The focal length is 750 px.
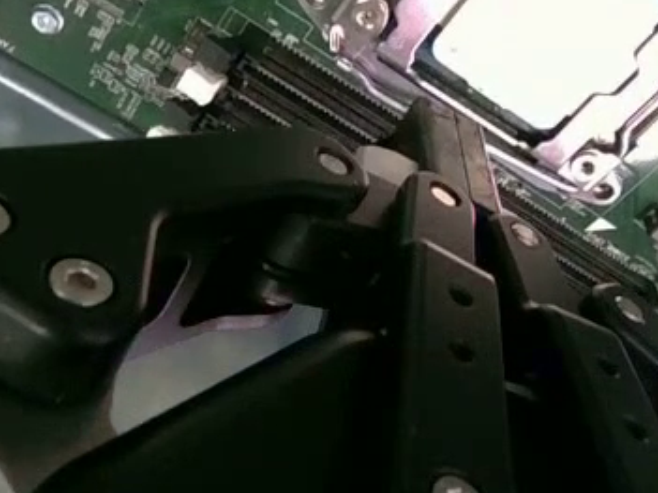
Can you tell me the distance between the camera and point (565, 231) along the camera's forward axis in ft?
0.698

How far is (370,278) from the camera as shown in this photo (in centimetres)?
11.6

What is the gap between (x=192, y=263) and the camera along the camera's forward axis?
3.99 inches

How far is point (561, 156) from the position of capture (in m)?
0.190

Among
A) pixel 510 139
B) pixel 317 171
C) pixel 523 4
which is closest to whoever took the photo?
pixel 317 171

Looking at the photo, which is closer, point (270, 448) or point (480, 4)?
point (270, 448)

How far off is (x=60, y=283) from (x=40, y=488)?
0.020 metres

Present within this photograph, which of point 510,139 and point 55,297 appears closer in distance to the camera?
point 55,297

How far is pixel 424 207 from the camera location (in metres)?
0.115

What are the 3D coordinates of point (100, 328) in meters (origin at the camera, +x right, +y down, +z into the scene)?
(-0.022, 0.008, 0.074)

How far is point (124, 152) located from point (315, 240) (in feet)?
0.105

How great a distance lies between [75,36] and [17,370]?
0.141 m

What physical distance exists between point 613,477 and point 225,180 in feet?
0.195

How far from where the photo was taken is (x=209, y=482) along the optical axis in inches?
2.68

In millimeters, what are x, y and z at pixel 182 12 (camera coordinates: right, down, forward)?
(-37, -59, 185)

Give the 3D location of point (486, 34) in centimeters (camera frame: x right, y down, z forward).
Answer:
(3.7, -5.0, 16.9)

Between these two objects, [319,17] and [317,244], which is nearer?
[317,244]

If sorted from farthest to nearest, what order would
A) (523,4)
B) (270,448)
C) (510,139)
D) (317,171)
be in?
(510,139)
(523,4)
(317,171)
(270,448)

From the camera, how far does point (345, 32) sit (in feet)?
0.584

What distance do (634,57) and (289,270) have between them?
0.107 m

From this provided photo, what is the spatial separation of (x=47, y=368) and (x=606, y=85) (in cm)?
14.8

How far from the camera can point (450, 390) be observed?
7.8cm

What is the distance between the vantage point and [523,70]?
174 mm
